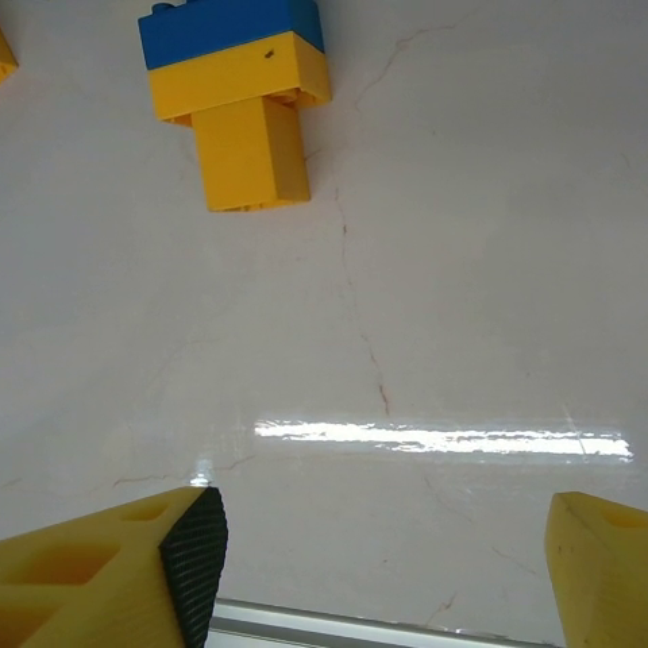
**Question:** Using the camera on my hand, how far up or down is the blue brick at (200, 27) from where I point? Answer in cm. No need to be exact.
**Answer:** 8cm up.

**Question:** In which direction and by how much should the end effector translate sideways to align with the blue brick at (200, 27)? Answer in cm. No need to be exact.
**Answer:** 7cm left.

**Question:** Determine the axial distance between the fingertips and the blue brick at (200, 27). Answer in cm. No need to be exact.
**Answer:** 16cm.

